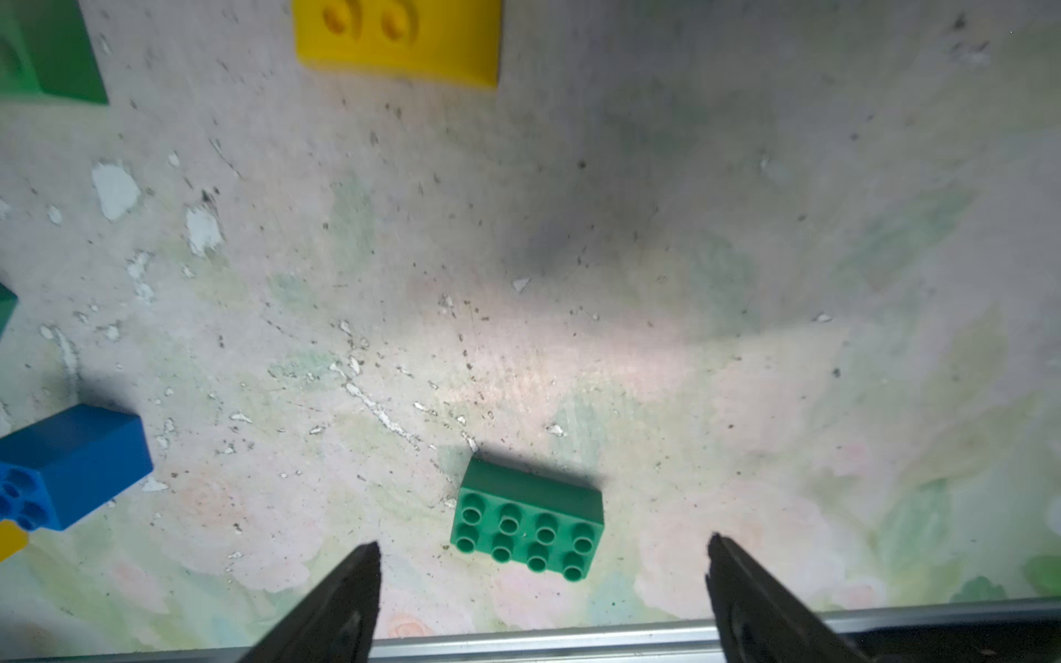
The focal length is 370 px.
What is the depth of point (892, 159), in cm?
12.2
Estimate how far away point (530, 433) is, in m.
0.169
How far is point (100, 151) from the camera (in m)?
0.145
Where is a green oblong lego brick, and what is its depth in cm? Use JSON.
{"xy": [529, 527], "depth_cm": 16.4}
